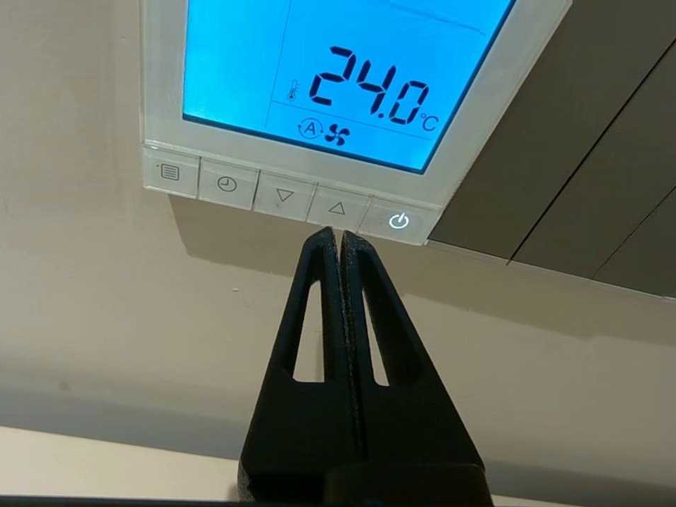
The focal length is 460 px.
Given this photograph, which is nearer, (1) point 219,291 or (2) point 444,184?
(2) point 444,184

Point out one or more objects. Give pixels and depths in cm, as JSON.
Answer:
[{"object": "buttons", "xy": [286, 196], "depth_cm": 13.1}]

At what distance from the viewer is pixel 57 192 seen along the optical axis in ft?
0.497

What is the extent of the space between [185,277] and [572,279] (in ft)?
0.499

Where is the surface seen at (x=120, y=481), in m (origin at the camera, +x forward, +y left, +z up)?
(0.227, 0.114, -0.119)

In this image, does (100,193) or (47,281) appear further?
(47,281)

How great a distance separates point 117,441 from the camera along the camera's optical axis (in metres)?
0.250

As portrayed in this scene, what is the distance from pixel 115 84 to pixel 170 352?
139mm

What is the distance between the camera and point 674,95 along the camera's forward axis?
11.7 centimetres

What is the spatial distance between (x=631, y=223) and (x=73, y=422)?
0.963 feet

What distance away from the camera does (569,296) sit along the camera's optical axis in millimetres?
190

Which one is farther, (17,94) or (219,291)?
(219,291)

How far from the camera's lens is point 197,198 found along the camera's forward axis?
131mm

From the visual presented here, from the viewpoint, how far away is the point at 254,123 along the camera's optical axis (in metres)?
0.116

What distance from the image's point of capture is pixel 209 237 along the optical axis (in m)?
0.167

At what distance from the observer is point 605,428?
27.4 cm

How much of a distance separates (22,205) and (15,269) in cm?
3.9

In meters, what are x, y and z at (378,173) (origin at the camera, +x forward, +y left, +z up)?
(0.127, -0.011, 0.022)
